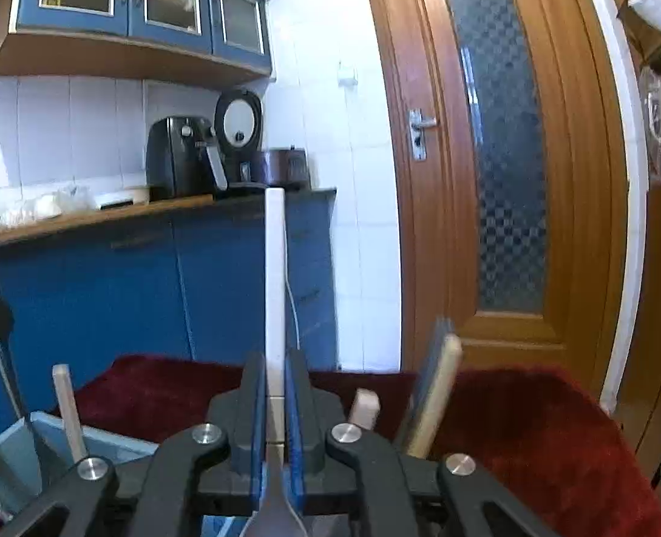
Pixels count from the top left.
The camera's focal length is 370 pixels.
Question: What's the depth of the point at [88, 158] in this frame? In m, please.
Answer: 1.028 m

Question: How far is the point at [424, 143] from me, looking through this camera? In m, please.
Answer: 1.228 m

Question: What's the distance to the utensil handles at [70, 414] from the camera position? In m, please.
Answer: 0.129 m

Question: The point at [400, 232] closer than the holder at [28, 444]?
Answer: no

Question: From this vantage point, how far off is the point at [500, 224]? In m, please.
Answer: 1.189 m

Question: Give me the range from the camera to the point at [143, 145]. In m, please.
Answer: 1.225 m

